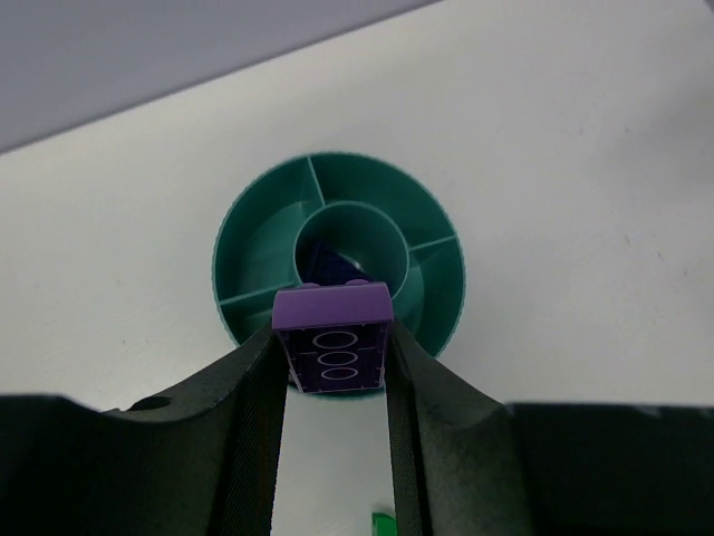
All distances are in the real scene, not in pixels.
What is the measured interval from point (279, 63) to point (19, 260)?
25.8 centimetres

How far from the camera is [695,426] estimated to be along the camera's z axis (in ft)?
0.11

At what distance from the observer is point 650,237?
1.344ft

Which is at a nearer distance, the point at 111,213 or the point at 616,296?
the point at 111,213

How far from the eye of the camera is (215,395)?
0.263 feet

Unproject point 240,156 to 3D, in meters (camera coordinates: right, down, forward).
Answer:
(-0.094, -0.093, 0.356)

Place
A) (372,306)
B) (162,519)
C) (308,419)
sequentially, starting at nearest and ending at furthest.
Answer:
(162,519) → (372,306) → (308,419)

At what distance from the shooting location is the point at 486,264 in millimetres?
372

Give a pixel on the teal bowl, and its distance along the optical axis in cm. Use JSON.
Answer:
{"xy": [251, 240], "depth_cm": 30.2}

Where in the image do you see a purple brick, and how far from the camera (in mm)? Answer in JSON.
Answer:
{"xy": [333, 335], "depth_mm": 128}

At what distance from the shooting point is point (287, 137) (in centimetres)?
36.7

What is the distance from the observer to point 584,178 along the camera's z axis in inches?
16.23

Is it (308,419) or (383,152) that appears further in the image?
(383,152)

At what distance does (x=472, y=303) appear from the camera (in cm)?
36.2

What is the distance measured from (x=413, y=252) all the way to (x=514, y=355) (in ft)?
0.50

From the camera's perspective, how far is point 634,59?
0.46 m

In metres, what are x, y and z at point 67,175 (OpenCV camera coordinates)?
(-0.219, -0.072, 0.328)

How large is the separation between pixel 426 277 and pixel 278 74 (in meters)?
0.22

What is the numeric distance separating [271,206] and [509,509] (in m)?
0.28
